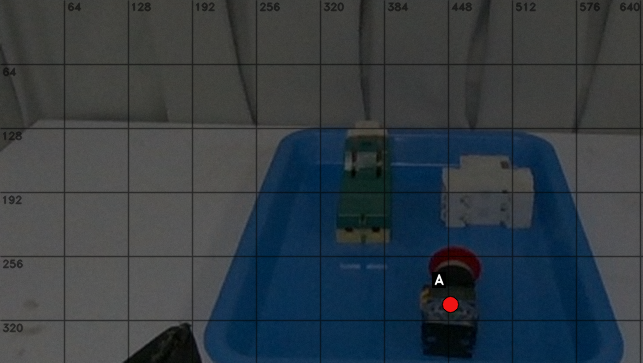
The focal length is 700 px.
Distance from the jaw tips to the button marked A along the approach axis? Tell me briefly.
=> Estimated 278 mm.
